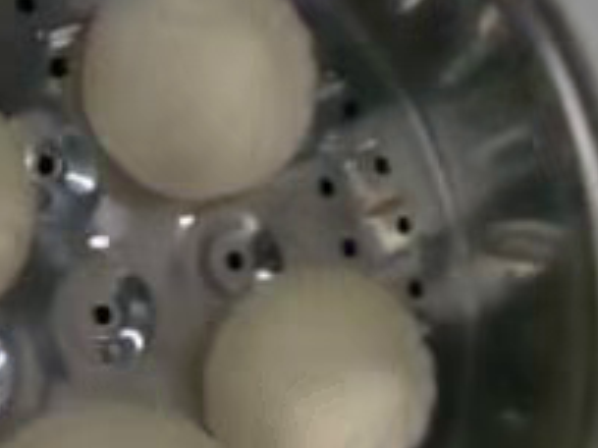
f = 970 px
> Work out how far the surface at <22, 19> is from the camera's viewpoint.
approximately 31.4 cm
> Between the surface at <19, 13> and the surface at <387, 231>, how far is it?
approximately 14.4 cm
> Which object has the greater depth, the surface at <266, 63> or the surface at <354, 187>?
the surface at <354, 187>
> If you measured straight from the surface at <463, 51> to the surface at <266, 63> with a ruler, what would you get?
approximately 6.5 cm
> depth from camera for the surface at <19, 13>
approximately 31.4 cm
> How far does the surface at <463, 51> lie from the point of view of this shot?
approximately 32.8 cm
